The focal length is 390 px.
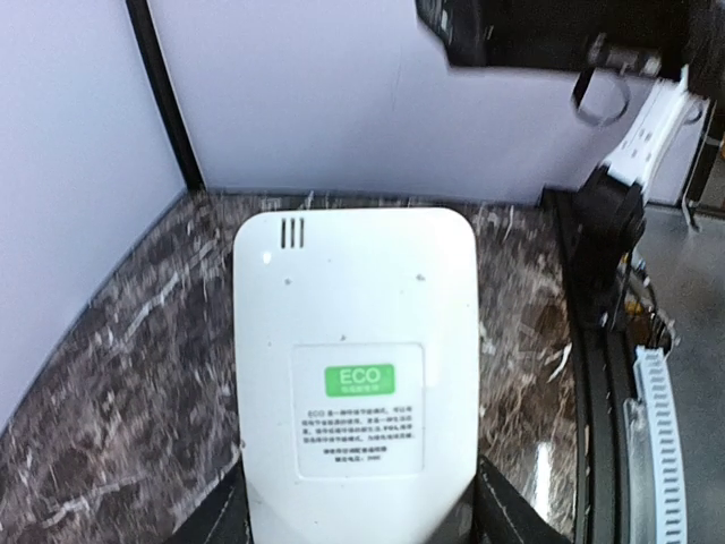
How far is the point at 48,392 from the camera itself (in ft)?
1.372

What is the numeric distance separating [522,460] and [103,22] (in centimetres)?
89.2

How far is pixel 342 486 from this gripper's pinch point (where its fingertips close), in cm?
1.7

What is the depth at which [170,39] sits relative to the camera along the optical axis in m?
0.607

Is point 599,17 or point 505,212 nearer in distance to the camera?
point 599,17

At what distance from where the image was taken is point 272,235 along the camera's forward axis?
0.273 ft

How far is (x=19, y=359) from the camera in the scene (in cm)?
43.0

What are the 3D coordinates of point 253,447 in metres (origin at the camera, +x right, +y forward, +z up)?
(-0.022, 0.080, -0.039)

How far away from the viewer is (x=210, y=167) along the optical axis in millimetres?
803

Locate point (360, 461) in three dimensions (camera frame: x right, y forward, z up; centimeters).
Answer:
(0.2, 7.8, -4.1)

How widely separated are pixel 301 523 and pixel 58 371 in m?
0.567

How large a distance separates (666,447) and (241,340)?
1.409 feet

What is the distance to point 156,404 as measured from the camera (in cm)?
40.1

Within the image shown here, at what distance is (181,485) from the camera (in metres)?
0.328

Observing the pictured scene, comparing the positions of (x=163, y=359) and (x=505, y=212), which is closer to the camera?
(x=163, y=359)

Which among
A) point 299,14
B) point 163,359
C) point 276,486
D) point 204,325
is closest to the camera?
point 276,486

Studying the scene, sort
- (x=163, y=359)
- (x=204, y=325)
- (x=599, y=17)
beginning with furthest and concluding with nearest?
(x=204, y=325), (x=163, y=359), (x=599, y=17)

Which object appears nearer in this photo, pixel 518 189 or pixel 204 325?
pixel 204 325

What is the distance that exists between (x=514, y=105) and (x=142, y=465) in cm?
71.1

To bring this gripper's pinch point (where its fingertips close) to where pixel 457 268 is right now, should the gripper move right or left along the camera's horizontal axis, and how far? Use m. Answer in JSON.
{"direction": "right", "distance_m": 0.020}

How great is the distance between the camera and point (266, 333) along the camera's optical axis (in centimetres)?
8.1

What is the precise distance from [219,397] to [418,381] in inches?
15.05

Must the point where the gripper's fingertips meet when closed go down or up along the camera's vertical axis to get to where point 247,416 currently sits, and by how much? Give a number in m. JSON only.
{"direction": "up", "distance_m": 0.022}

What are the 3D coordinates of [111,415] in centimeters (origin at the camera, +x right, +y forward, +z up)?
(-29.6, 39.1, -17.4)

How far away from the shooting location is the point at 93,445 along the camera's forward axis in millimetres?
360

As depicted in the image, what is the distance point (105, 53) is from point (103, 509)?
0.708 metres

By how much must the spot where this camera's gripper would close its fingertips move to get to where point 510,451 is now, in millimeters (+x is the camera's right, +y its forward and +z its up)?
(147, 229, -115)
